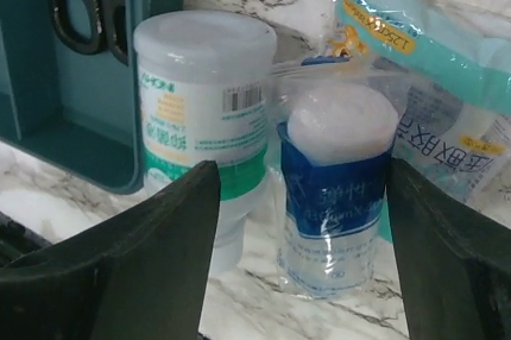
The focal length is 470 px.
Operator: If the camera rolled a half turn around its lens axis, which side of the image would the teal tray at column 12, row 82 be on, left or right?
(A) right (B) left
Robot: (A) right
Operator: Should the camera swing left or right to carry the teal tray at column 12, row 82 away from the centre of the view?
(A) right (B) left
Robot: (A) right
